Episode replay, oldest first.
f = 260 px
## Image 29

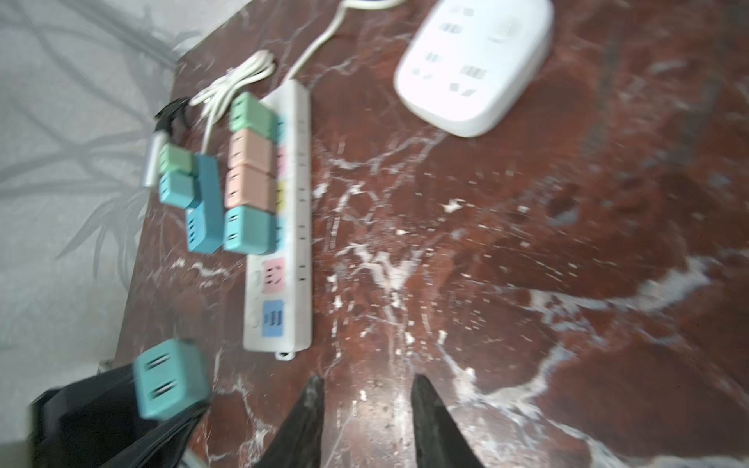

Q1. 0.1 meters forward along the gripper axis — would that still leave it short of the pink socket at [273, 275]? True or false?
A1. True

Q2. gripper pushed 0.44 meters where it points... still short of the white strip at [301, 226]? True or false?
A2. False

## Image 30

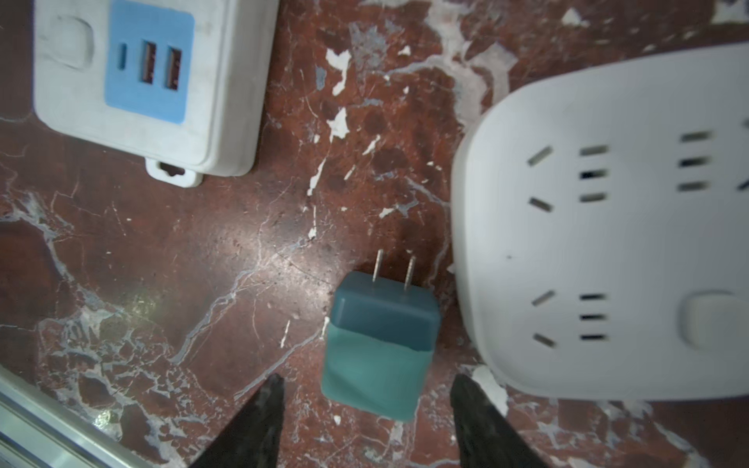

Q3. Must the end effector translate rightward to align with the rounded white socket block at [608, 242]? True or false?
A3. True

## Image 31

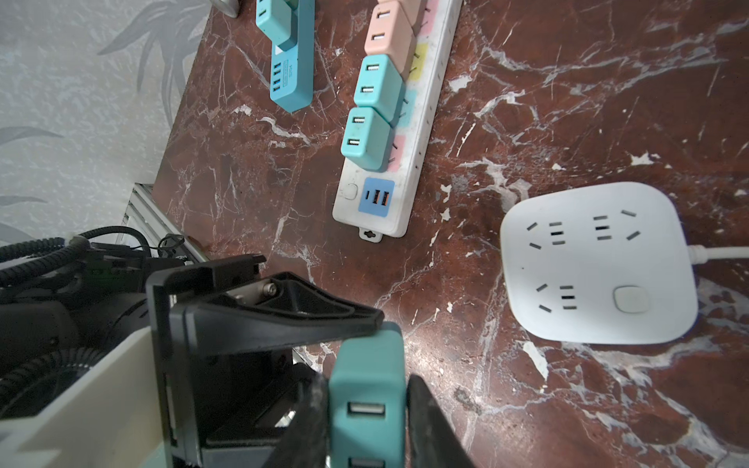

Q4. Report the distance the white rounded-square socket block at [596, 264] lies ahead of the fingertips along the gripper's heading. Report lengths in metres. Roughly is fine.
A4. 0.09 meters

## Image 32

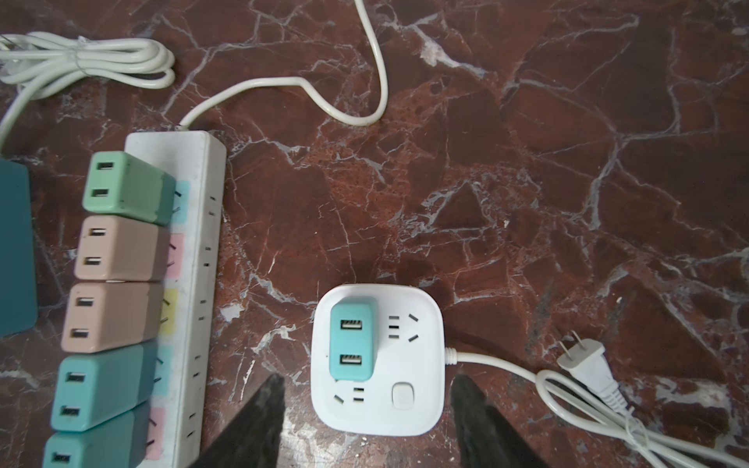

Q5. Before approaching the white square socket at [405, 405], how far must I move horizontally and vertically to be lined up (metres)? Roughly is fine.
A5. Right 0.03 meters / down 0.10 meters

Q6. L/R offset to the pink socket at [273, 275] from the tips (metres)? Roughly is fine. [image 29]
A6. Left 0.10 meters

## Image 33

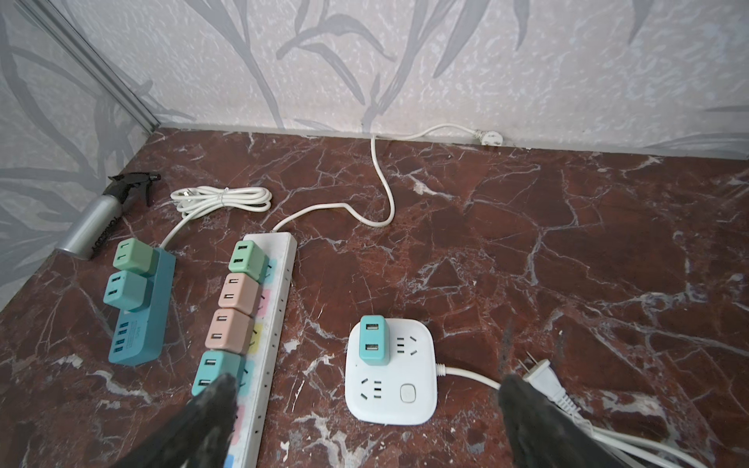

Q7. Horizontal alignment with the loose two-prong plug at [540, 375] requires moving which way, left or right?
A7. Right

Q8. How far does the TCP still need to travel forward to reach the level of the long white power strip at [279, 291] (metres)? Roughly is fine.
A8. 0.23 meters

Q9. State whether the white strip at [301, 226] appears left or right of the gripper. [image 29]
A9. Left

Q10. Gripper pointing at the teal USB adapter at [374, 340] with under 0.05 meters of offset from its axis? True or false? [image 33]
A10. False

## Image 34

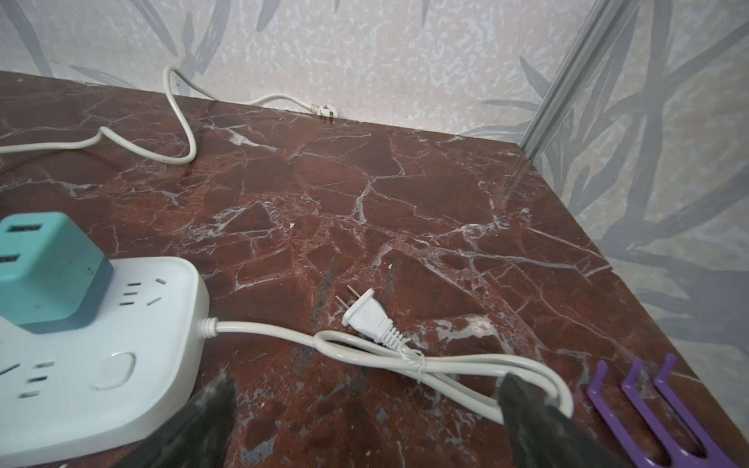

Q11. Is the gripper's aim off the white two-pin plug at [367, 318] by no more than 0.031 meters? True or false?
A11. False

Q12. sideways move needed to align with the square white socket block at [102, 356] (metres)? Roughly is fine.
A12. Left 0.14 meters

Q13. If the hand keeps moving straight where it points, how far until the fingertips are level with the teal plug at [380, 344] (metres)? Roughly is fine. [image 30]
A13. 0.01 meters

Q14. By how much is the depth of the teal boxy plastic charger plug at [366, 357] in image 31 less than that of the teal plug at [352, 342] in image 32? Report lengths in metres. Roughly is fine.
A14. 0.06 meters

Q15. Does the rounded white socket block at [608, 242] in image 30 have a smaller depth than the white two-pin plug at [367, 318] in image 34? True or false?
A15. True

